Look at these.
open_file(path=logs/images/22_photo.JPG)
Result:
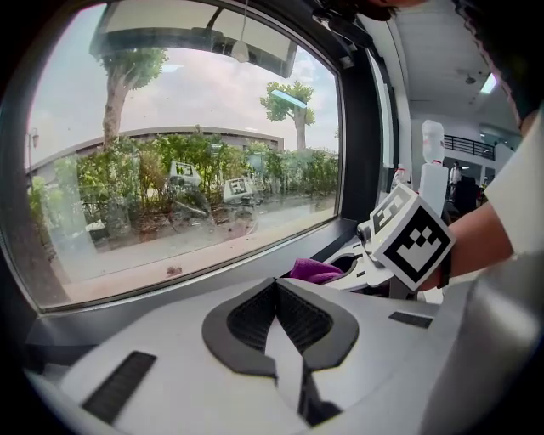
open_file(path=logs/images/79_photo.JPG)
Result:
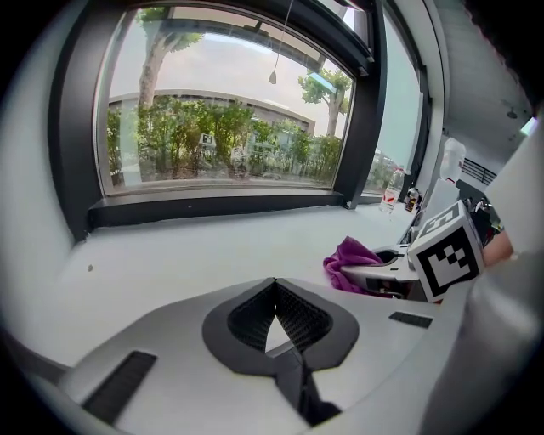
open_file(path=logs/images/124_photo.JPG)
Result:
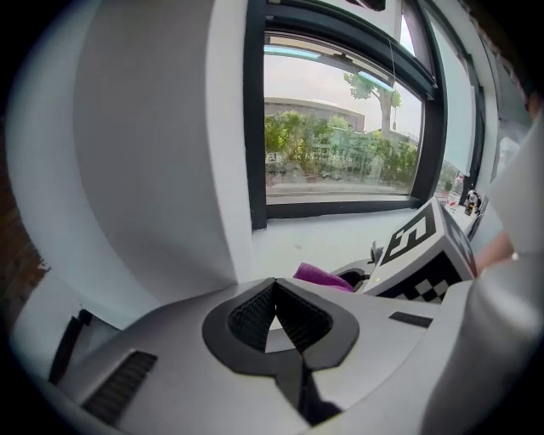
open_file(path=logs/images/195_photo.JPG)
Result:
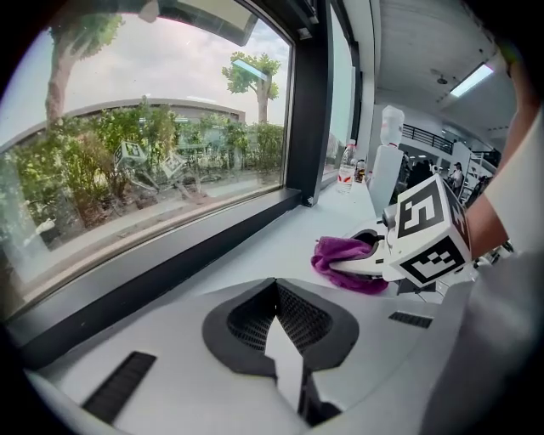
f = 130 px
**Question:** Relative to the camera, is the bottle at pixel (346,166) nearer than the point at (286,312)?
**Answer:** No.

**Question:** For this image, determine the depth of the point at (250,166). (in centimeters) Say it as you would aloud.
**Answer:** Thirty-four centimetres.

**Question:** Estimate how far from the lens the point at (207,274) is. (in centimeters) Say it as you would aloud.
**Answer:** Eighteen centimetres.

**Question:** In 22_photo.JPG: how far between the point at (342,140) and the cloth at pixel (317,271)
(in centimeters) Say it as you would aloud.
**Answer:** Forty-three centimetres.

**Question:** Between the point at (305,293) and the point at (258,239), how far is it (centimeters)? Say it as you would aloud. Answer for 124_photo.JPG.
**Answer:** Twenty-four centimetres.

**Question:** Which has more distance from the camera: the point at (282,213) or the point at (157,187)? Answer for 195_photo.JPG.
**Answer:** The point at (282,213).

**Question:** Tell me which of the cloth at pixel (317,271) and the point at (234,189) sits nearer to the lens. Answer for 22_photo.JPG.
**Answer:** The cloth at pixel (317,271).

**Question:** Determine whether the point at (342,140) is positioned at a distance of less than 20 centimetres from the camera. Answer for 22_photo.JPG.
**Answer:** No.

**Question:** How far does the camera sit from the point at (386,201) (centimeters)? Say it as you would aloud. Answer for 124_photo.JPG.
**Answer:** Forty-three centimetres.

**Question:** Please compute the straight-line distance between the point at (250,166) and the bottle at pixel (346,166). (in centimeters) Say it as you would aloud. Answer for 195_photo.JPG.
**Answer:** Fifty-six centimetres.

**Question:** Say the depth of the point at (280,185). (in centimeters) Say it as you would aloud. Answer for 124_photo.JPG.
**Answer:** Forty-four centimetres.

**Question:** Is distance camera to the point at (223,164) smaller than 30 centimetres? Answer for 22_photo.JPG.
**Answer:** Yes.

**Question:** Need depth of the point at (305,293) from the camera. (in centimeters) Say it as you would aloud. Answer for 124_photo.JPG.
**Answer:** Eight centimetres.

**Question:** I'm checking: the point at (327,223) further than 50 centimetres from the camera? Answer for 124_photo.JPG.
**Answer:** No.

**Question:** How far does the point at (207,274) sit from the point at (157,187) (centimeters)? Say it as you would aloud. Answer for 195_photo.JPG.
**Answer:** Seventeen centimetres.

